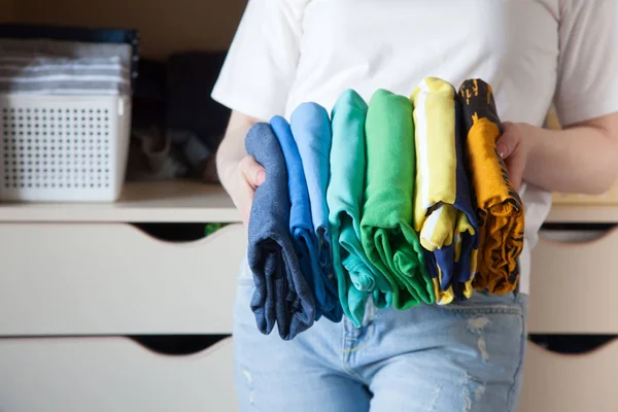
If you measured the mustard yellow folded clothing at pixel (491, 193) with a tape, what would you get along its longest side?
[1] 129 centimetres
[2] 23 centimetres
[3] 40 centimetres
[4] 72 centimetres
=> 2
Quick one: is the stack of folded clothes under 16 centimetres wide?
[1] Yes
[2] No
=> 2
